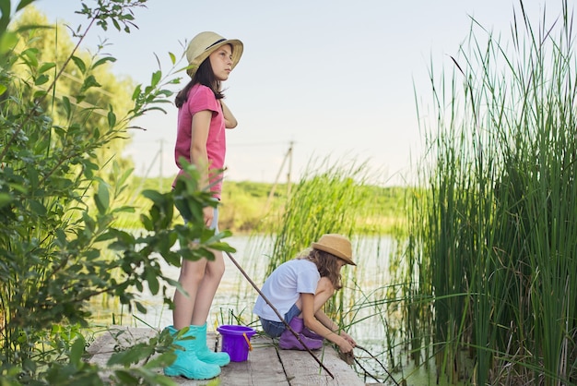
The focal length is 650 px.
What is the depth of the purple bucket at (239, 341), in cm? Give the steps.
Endpoints: (217, 330), (255, 330)
Actual span: about 15.9 cm
Apparent span = 255 - 217 = 38 px
Distance from the camera = focal length * actual span / apparent span = 650 * 15.9 / 38 = 272.0 cm
